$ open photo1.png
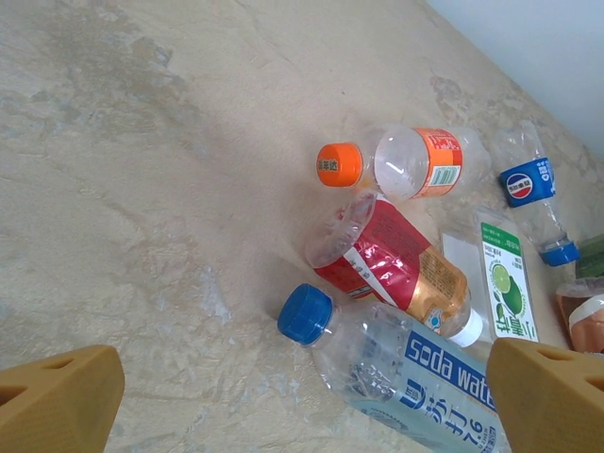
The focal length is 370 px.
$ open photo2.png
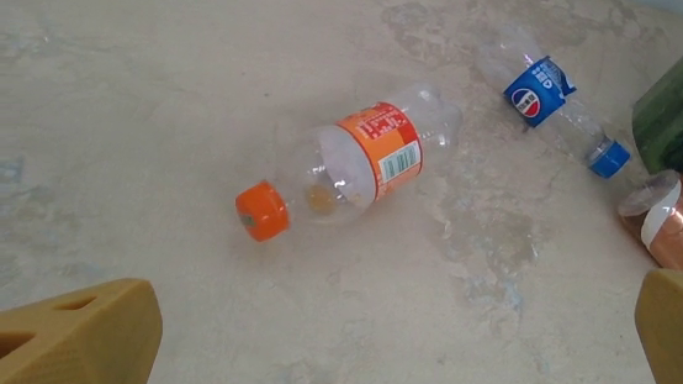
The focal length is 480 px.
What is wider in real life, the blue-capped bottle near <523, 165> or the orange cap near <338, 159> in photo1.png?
blue-capped bottle

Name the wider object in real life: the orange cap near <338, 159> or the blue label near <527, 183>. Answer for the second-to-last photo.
blue label

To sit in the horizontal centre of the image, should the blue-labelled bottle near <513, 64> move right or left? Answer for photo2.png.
left

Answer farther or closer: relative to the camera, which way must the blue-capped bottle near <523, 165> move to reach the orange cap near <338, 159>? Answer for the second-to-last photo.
closer

